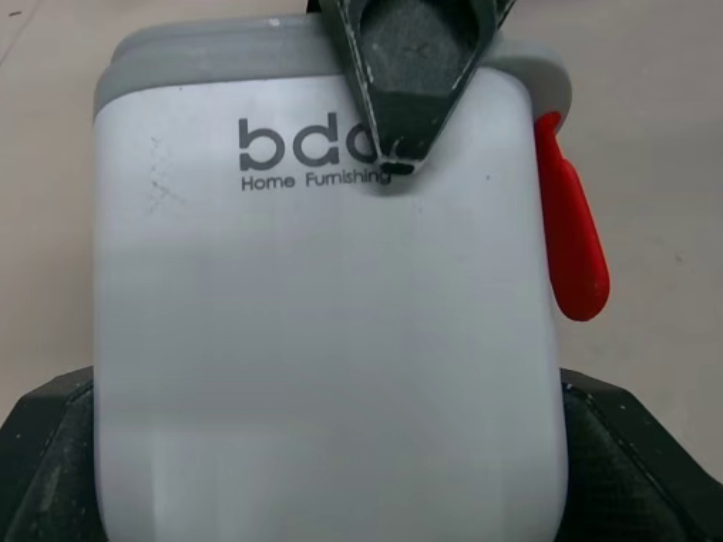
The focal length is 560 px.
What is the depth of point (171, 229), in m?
0.071
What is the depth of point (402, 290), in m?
0.068
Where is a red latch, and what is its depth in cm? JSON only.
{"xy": [579, 276], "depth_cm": 8.7}
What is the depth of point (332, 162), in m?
0.070
